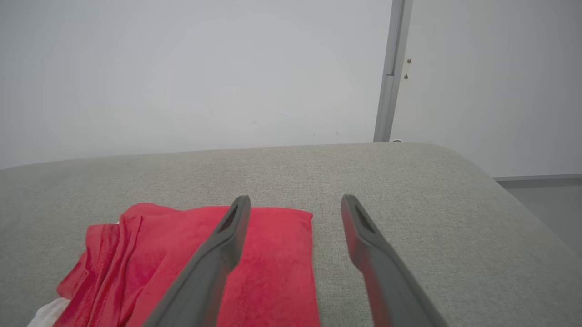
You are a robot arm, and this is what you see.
[INFO] greater camera distance (pixel 165,99, pixel 429,236): pixel 165,99
[INFO] pixel 424,133 distance from viewpoint: 24 inches
[INFO] pixel 330,64 camera range: 21 inches
[INFO] camera-to-pixel 40,252 distance: 10 inches
